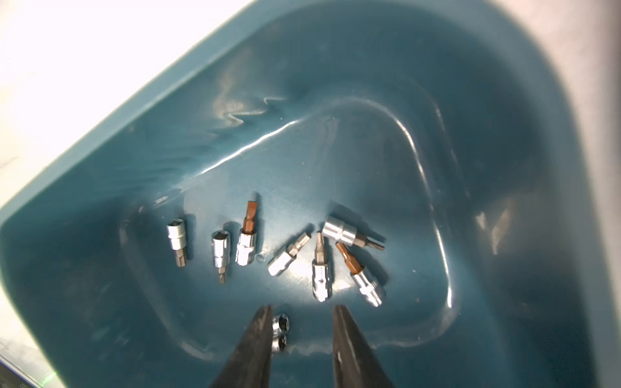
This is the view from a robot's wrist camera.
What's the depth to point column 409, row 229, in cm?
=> 11 cm
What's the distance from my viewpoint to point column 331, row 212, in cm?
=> 12 cm
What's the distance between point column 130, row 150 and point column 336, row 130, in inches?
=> 4 in
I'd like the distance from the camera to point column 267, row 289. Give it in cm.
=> 15 cm
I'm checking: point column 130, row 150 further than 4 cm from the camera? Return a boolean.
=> true
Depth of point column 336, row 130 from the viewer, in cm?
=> 11 cm
